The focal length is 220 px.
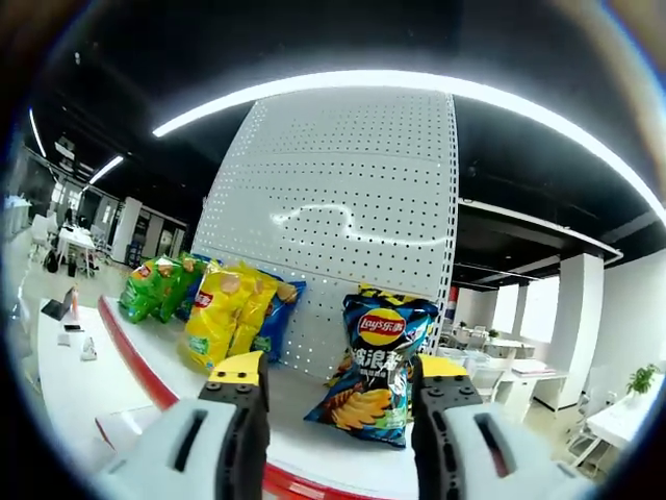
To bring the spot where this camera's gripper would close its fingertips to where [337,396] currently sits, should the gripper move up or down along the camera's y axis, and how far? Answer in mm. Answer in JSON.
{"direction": "down", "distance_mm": 117}

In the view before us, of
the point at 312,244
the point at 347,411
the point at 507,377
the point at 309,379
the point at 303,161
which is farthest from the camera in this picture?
the point at 507,377

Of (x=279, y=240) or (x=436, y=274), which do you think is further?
(x=279, y=240)

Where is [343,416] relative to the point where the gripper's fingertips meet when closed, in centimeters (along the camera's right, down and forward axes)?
(-1.0, 12.9, 6.5)

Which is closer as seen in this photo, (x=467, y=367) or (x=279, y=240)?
(x=279, y=240)

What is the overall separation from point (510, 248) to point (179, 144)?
589.3 cm

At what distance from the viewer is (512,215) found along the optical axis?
6.639 feet

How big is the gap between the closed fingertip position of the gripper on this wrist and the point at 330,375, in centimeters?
33.8

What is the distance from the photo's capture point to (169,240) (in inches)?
202.02

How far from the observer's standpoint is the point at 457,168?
16.76 inches

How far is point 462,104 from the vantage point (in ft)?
4.25

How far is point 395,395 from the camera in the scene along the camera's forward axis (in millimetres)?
194

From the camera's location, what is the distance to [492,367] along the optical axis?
1699 mm

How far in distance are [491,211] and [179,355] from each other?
2939mm

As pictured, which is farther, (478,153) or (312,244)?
(478,153)

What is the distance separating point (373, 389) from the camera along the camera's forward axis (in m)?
0.19

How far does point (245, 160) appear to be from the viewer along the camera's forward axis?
1.946 feet

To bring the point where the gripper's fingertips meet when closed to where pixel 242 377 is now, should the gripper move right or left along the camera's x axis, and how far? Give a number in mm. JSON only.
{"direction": "left", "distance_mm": 52}

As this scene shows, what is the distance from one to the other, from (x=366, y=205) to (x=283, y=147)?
0.31m

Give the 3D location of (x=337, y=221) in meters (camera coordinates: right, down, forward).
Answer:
(-0.011, -0.063, 0.469)

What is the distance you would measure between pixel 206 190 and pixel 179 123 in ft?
7.44

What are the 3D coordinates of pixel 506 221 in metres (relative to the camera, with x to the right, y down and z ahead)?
(2.131, -0.379, 2.263)

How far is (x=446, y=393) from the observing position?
0.06 meters

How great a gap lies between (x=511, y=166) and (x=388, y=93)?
2.06 m

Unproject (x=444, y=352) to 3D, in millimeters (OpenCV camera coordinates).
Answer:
(1126, 1126, 2044)

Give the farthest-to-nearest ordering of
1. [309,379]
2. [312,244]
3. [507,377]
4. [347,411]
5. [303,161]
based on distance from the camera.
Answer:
[507,377] → [303,161] → [312,244] → [309,379] → [347,411]

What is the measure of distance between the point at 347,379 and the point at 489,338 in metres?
5.80
